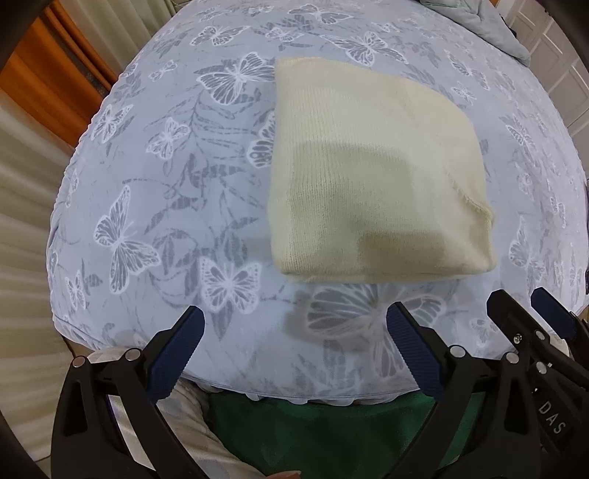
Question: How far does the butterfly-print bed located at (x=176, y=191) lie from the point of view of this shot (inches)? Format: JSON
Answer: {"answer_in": 9.3}

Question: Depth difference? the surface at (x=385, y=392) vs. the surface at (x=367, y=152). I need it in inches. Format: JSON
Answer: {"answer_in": 1.2}

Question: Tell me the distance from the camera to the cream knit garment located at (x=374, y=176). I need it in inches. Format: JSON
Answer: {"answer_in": 6.3}

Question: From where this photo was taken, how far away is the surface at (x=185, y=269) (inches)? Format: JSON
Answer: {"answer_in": 8.6}

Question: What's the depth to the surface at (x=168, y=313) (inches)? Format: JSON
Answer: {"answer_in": 8.3}

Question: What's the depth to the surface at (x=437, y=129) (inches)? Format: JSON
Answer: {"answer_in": 7.4}

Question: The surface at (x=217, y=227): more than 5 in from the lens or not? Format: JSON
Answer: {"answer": true}

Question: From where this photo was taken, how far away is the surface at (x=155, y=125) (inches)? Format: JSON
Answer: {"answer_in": 10.2}

